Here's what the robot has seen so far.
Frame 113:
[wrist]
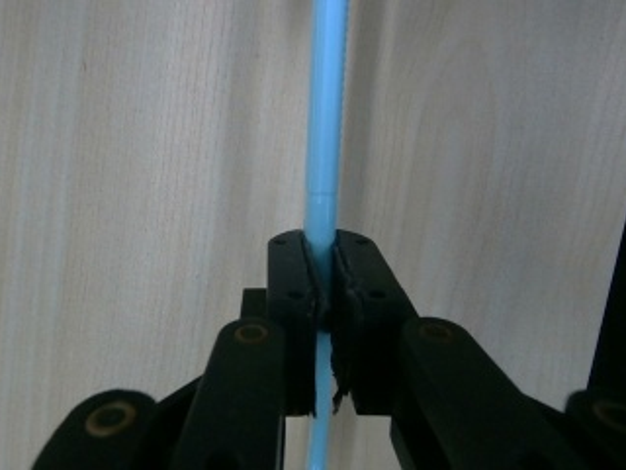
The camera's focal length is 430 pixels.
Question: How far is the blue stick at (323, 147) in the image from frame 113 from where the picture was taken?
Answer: In camera coordinates, the blue stick at (323, 147) in the image from frame 113 has a depth of 8.9 cm.

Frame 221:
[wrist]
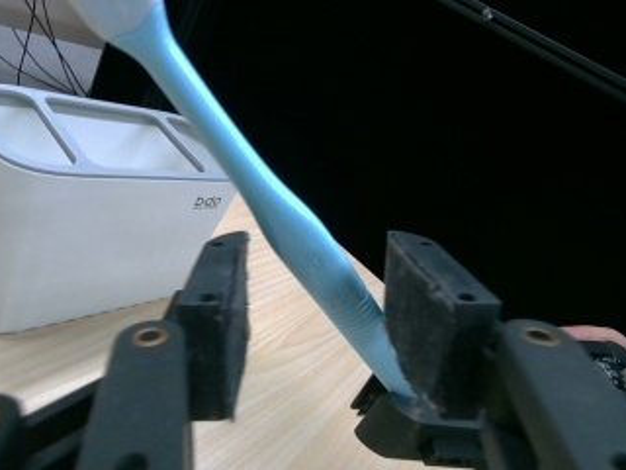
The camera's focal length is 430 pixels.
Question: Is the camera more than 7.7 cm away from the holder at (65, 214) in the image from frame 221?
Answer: yes

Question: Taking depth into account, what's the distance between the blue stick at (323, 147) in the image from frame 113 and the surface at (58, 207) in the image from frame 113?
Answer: As the crow flies, the blue stick at (323, 147) in the image from frame 113 to the surface at (58, 207) in the image from frame 113 is 10.8 cm.

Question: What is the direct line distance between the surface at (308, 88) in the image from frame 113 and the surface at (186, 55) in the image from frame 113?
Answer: Measured point to point, the surface at (308, 88) in the image from frame 113 and the surface at (186, 55) in the image from frame 113 are 4.3 cm apart.

